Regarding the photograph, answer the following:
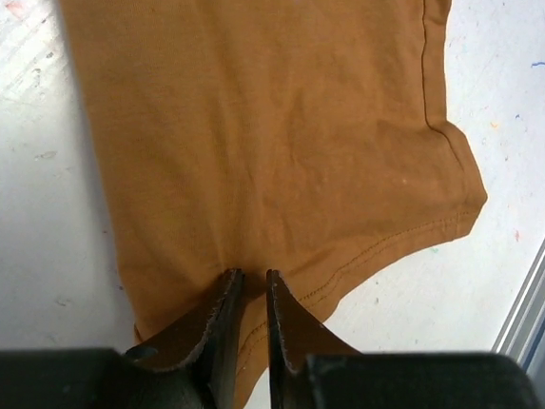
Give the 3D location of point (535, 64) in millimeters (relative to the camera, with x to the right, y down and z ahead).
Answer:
(193, -103, 270)

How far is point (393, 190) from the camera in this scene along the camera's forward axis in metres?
0.19

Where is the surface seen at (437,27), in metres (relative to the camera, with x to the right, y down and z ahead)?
(0.088, -0.095, 0.199)

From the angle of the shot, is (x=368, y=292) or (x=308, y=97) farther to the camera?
(x=368, y=292)

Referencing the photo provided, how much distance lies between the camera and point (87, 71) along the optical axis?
4.39 inches

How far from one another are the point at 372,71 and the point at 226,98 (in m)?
0.08

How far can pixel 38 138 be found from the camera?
0.11m

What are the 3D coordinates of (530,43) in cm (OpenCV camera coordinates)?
(18.2, -11.4, 26.1)

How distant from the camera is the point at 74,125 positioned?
0.11 metres

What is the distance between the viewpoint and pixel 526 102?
10.63 inches

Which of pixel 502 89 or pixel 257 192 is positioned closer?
pixel 257 192

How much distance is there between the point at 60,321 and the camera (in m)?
0.12

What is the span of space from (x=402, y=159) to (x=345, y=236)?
5.3 centimetres

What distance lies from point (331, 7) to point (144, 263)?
5.18 inches

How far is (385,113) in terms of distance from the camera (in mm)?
189

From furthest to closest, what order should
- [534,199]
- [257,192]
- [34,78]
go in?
[534,199] > [257,192] > [34,78]

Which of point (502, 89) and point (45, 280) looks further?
point (502, 89)

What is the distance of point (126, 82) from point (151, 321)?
3.21 inches

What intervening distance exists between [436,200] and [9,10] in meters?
0.20

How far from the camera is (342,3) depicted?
0.17 meters

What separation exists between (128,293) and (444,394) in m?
0.12

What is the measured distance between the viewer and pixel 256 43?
0.465 ft

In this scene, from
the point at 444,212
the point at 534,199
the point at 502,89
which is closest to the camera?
the point at 444,212
